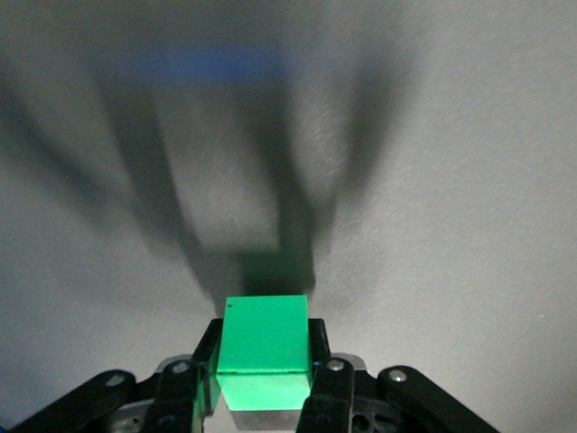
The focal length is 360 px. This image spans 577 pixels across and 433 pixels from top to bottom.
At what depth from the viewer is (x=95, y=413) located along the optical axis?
9.6 centimetres

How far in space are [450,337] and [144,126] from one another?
17.8 centimetres

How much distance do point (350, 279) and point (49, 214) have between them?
125 mm

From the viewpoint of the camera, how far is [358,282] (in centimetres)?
16.0

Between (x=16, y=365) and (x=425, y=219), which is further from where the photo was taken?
(x=16, y=365)

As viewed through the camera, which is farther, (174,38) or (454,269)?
(454,269)

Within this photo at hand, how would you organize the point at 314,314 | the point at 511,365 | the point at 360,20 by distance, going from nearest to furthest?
the point at 360,20, the point at 314,314, the point at 511,365

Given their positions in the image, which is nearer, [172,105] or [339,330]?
[172,105]

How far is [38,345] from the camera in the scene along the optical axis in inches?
7.80

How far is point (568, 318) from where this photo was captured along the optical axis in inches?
6.94

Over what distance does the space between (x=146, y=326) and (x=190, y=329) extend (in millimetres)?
23

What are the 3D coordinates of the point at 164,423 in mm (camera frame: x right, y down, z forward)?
(-30, 49, 84)

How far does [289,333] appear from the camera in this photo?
0.446 feet

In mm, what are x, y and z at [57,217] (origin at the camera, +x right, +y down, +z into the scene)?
(-89, 1, 137)

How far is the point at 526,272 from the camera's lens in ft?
0.506

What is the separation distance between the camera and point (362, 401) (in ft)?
0.347

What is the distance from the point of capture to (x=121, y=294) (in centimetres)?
16.7

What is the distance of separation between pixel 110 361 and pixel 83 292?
65 mm

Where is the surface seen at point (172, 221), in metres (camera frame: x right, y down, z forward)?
(-0.045, 0.002, 0.138)

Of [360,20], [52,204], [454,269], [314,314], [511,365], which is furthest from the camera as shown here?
[511,365]

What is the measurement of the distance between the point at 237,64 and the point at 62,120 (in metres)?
0.059

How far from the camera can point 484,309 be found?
6.77 inches

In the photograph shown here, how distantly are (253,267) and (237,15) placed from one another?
97mm
